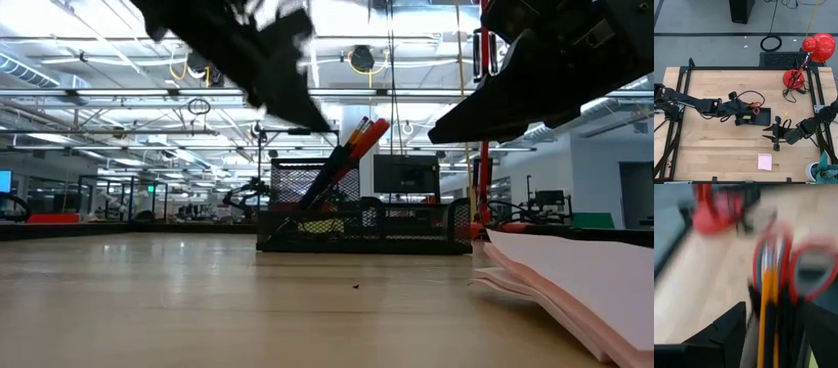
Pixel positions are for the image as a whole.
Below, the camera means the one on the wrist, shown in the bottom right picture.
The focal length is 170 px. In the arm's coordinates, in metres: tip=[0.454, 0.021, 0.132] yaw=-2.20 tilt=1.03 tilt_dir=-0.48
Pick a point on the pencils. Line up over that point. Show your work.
Pencils: at (766, 301)
Spot straight below the gripper: (772, 306)
Error right in the picture: about -0.004 m
Error up in the picture: about 0.002 m
Picture right, in the arm's axes = (cos(yaw), sin(yaw)) = (cos(-2.20), sin(-2.20)) = (-0.589, -0.808)
Picture up, in the arm's axes = (-sin(yaw), cos(yaw)) = (0.808, -0.589)
Move = error right * picture right + error up * picture up = -0.004 * (-0.589, -0.808) + 0.002 * (0.808, -0.589) = (0.004, 0.002) m
Goal = tip + move = (0.454, 0.021) + (0.004, 0.002) = (0.458, 0.023) m
Length of the move = sqrt(0.004^2 + 0.002^2) = 0.004 m
Lined up before the move (within 0.02 m)? 0.004 < 0.02, so yes
